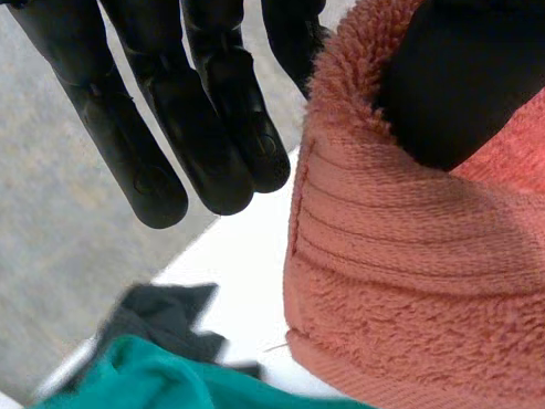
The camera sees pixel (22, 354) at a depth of 57.4 cm.
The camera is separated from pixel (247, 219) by 60.5 cm.
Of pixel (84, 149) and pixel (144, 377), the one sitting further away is pixel (84, 149).
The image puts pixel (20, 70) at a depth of 51.4 cm.
